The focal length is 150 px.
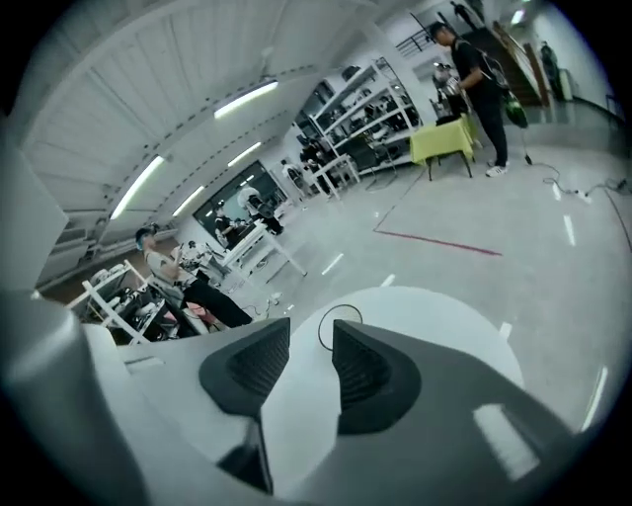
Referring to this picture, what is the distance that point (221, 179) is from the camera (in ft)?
15.201

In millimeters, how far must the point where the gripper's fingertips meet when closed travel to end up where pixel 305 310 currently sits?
1462

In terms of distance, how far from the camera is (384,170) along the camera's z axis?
295.1 cm

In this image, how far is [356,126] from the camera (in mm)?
2619

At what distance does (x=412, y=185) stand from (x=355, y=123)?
6.541ft

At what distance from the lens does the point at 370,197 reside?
242.2cm

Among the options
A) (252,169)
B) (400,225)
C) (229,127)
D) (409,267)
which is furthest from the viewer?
(252,169)

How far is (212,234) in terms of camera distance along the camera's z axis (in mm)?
4930

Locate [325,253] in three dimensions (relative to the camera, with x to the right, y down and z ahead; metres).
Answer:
(0.156, 0.055, 2.020)

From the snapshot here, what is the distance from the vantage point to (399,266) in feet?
3.820

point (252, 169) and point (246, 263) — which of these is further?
point (252, 169)

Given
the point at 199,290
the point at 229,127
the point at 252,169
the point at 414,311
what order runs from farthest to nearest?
the point at 252,169 > the point at 229,127 > the point at 199,290 > the point at 414,311

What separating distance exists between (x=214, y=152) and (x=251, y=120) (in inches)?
51.96

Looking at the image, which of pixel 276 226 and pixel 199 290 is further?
pixel 276 226

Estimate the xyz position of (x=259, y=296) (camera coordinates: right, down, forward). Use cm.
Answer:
(-86.7, 75.6, 224.4)

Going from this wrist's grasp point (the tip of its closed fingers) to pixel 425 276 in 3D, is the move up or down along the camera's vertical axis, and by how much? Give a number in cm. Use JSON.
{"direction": "down", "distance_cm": 14.5}

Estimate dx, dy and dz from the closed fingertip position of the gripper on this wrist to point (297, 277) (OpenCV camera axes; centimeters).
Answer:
(-21.2, 32.4, 189.7)

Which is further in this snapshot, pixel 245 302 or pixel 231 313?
pixel 245 302

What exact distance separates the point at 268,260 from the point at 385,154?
3.153 m

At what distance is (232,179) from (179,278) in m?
4.825

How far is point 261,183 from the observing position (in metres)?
5.073

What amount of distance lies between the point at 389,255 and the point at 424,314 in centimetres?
119.4

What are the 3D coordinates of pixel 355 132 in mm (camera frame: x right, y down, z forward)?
(846, -2395, 2571)

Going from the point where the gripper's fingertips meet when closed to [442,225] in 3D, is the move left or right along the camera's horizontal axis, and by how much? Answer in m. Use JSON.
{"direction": "right", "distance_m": 1.187}

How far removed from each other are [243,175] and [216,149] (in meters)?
1.641

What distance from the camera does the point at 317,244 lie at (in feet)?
7.727

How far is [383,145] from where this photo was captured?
2194mm
